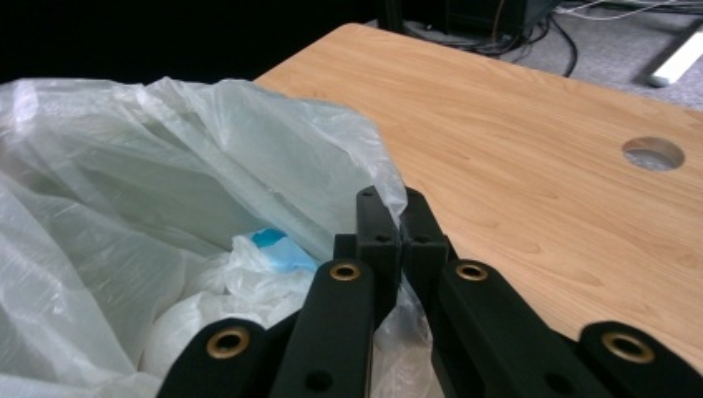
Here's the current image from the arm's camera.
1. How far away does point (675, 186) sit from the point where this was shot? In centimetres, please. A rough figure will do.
~32 cm
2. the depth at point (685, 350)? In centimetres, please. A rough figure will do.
~25 cm
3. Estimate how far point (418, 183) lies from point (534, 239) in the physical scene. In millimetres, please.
~129 mm
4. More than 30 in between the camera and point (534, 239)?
nope
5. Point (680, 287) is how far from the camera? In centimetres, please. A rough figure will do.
~27 cm
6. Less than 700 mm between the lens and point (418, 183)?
yep
